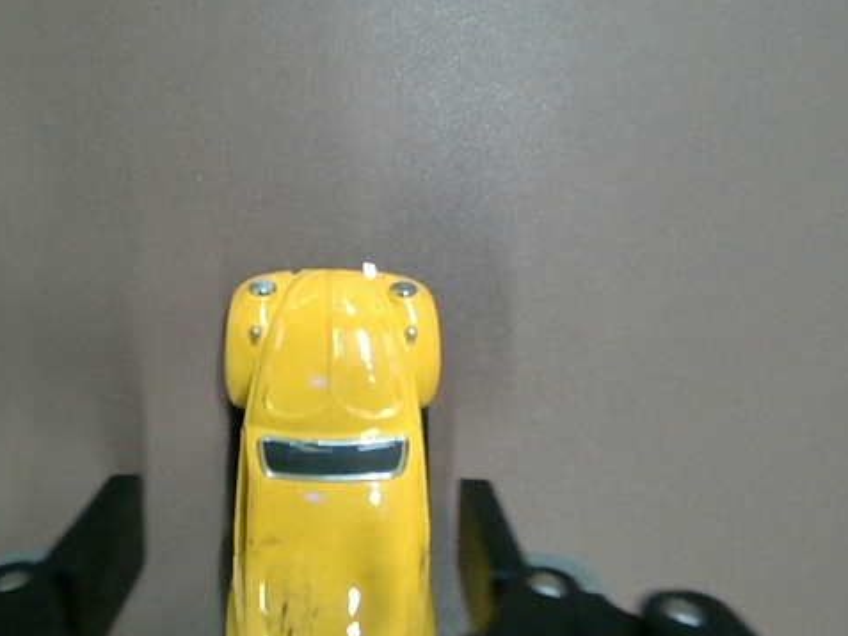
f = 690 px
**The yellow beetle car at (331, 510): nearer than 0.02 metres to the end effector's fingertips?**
No.

